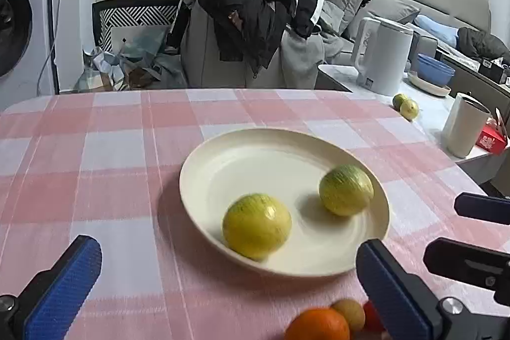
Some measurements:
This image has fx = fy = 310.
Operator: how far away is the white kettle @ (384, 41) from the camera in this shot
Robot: Close to 77.9 centimetres.
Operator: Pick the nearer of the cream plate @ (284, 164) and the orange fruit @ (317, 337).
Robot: Pretty sure it's the orange fruit.
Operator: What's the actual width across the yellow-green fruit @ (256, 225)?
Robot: Best guess: 4.6 centimetres.
